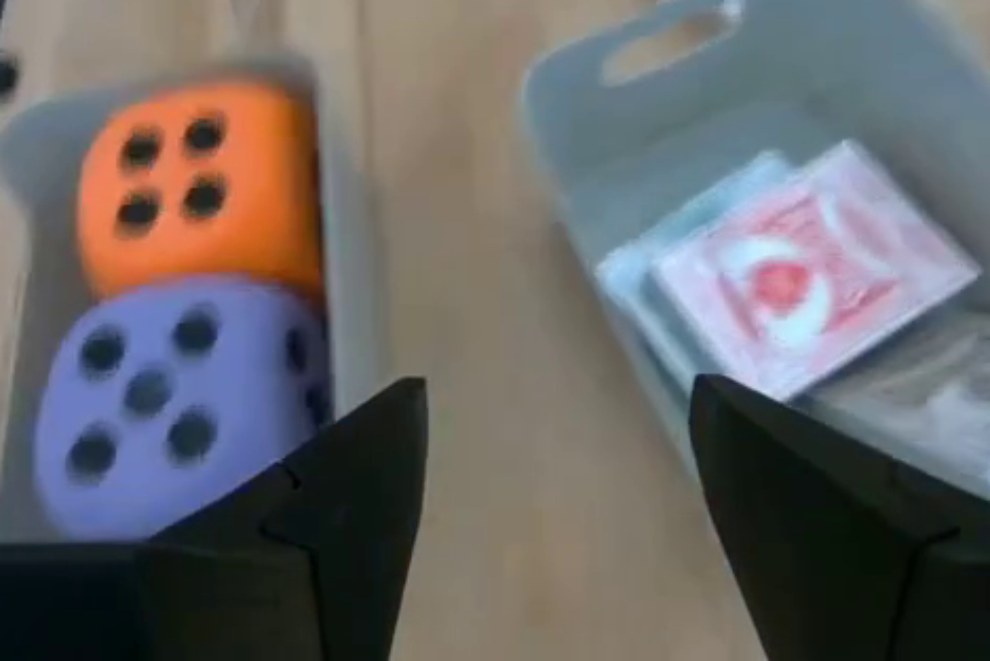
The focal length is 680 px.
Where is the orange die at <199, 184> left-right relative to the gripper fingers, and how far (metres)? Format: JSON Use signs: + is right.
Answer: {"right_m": -0.11}
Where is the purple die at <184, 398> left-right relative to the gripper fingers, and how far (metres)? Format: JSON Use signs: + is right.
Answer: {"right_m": -0.10}
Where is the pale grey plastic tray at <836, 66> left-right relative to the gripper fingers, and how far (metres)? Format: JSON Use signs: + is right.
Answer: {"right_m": 0.13}
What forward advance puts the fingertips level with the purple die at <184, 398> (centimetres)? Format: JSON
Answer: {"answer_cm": 8}
